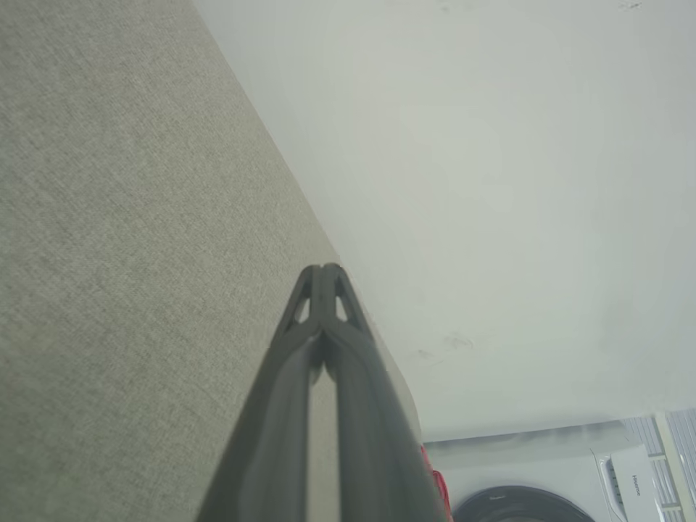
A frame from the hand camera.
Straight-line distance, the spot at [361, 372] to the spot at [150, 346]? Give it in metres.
0.148 metres
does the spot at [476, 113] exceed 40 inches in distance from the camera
no
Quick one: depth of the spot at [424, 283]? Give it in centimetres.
80.4 centimetres
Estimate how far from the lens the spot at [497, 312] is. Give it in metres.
0.851 metres
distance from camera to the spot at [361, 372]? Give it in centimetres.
7.0 centimetres
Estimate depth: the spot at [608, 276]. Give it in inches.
30.0 inches
